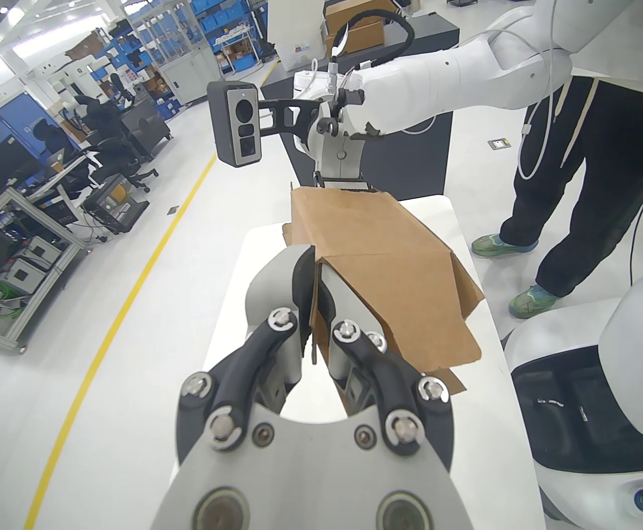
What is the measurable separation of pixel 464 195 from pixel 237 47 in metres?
6.964

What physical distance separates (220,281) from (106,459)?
114.6cm

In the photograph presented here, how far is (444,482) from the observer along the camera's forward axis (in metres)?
0.054

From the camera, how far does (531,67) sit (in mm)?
284

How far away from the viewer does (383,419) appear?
0.062 meters

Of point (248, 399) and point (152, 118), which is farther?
point (152, 118)

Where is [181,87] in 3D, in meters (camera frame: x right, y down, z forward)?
(-2.710, -3.720, 4.695)

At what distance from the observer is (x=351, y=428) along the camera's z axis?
0.061 m

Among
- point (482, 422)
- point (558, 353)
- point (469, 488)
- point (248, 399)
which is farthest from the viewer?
point (558, 353)

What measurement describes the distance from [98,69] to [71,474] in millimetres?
5150

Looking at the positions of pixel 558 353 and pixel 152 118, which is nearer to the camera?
pixel 558 353

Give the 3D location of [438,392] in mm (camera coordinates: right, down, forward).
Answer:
(37, 37, 70)

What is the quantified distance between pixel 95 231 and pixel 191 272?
171.0cm

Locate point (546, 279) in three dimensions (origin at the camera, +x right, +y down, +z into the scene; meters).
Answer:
(0.905, 0.044, 0.880)

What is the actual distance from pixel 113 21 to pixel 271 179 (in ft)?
22.975

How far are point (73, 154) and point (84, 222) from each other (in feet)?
2.398

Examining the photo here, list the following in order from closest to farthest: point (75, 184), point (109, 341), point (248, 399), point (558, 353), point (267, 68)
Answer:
point (248, 399)
point (558, 353)
point (109, 341)
point (75, 184)
point (267, 68)

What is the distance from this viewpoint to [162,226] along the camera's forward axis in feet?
7.577

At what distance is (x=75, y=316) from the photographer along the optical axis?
6.307 feet

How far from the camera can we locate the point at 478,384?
368 millimetres

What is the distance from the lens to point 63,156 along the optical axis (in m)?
2.135

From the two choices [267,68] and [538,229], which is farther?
[267,68]

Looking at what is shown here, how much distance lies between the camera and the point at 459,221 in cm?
137.3
